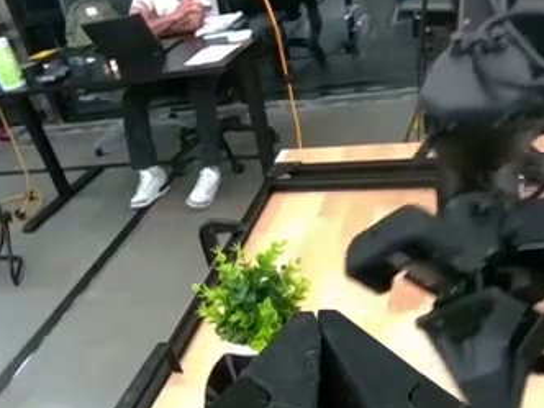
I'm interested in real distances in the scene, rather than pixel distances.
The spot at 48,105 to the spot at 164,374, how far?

approximately 153.0 in

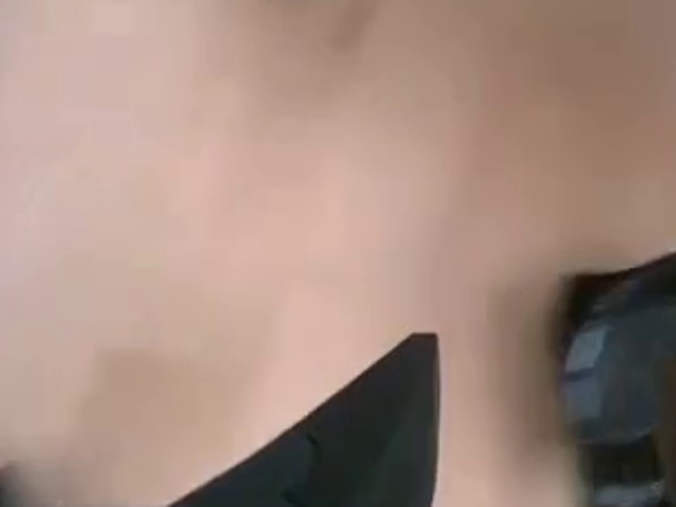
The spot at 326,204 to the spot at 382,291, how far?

approximately 1.4 in

